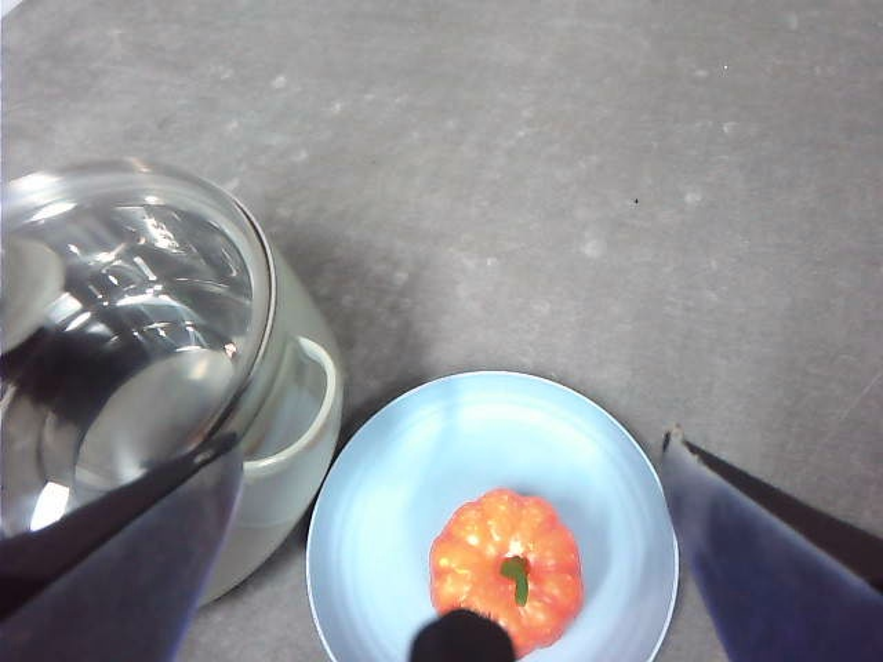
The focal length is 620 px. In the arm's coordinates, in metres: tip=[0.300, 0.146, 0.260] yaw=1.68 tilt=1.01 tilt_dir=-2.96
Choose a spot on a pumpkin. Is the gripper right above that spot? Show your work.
Pumpkin: pixel (504, 568)
Going straight down, the gripper lands at: (491, 628)
Error right in the image ≈ 0.007 m
Error up in the image ≈ 0.024 m
Image right, in the arm's axes = (cos(yaw), sin(yaw)) = (cos(1.68), sin(1.68)) = (-0.109, 0.994)
Image up, in the arm's axes = (-sin(yaw), cos(yaw)) = (-0.994, -0.109)
Move = error right × image right + error up × image up = 0.007 × (-0.109, 0.994) + 0.024 × (-0.994, -0.109) = (-0.025, 0.004) m
Target = tip + move = (0.300, 0.146) + (-0.025, 0.004) = (0.275, 0.150) m
Length of the move = √((-0.025)² + 0.004²) = 0.025 m
Lined up (within 0.02 m)? 0.025 ≥ 0.02, so no
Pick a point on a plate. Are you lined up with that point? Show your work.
Plate: pixel (400, 510)
Going straight down, the gripper lands at: (491, 628)
Error right in the image ≈ -0.054 m
Error up in the image ≈ 0.073 m
Image right, in the arm's axes = (cos(yaw), sin(yaw)) = (cos(1.68), sin(1.68)) = (-0.109, 0.994)
Image up, in the arm's axes = (-sin(yaw), cos(yaw)) = (-0.994, -0.109)
Move = error right × image right + error up × image up = -0.054 × (-0.109, 0.994) + 0.073 × (-0.994, -0.109) = (-0.067, -0.062) m
Target = tip + move = (0.300, 0.146) + (-0.067, -0.062) = (0.233, 0.084) m
Length of the move = √((-0.067)² + (-0.062)²) = 0.091 m
Lined up (within 0.02 m)? 0.091 ≥ 0.02, so no
